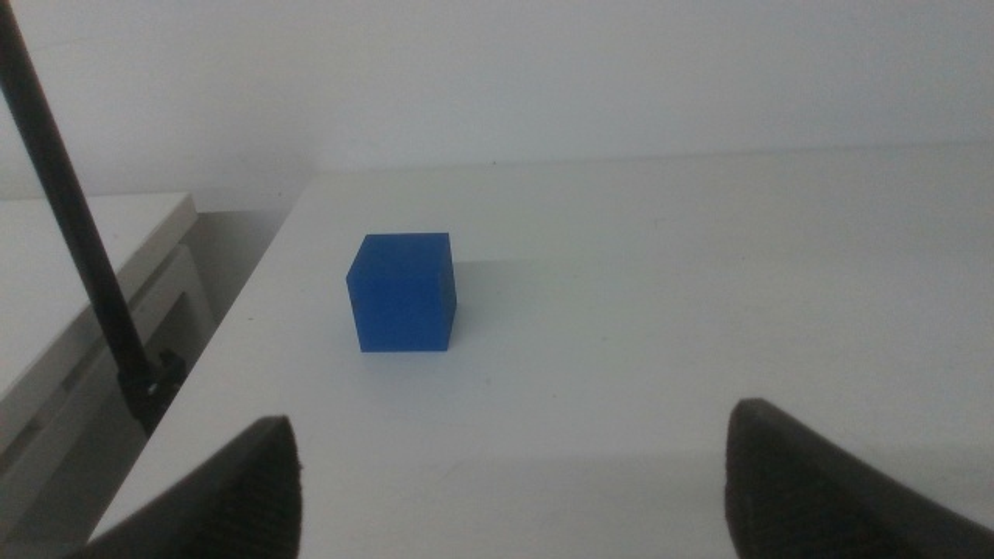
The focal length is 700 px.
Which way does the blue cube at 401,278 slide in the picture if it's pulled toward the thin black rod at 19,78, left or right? Left
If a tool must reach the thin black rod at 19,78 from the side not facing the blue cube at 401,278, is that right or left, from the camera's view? Left
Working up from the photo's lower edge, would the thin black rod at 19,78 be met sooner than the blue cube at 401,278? No
